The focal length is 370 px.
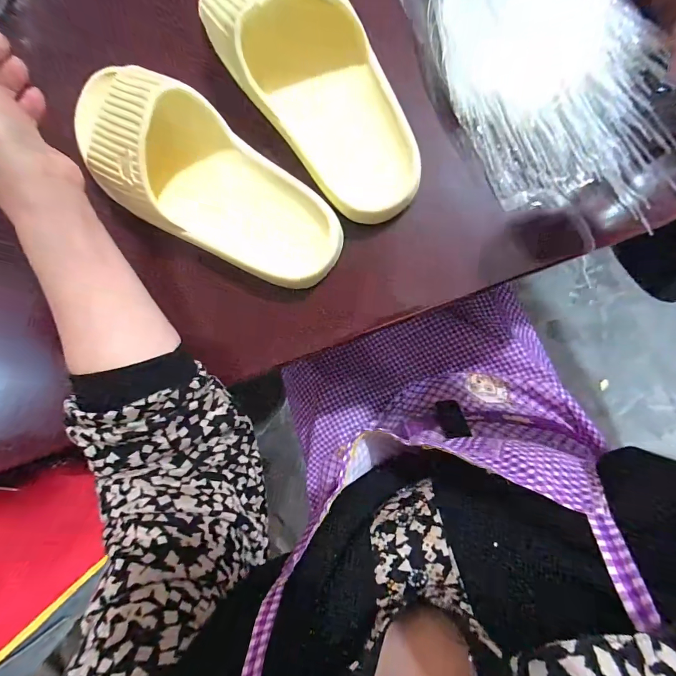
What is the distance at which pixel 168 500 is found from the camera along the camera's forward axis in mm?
251

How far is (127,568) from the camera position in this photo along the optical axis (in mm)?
219

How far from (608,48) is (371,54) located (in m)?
0.165

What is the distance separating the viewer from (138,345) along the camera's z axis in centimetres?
28.6

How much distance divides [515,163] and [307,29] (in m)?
0.178

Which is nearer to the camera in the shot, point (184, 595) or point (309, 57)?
point (184, 595)

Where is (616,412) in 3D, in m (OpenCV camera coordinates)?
(0.767, 0.208, 1.005)

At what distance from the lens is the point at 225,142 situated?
29.8 cm

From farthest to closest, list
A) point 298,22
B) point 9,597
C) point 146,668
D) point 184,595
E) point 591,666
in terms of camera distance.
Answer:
point 9,597, point 298,22, point 184,595, point 146,668, point 591,666

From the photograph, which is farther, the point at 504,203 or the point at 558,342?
the point at 558,342

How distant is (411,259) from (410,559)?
1.229 feet

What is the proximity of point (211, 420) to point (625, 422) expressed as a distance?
115.2 centimetres

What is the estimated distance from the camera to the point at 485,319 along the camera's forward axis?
519 mm

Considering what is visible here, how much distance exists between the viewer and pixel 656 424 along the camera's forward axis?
3.273 ft

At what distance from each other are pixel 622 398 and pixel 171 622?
1.183m

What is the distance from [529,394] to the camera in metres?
0.464

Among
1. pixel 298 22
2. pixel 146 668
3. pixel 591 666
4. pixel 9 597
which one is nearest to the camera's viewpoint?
pixel 591 666

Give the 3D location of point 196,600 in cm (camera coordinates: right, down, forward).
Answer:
(-8.4, 15.6, 21.8)

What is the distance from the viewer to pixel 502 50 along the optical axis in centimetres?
27.9

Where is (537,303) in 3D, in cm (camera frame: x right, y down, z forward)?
(59.8, -10.0, 110.1)

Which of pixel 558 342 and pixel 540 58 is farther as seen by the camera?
pixel 558 342

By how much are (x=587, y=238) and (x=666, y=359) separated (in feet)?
3.372

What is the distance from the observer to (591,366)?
102.2 cm
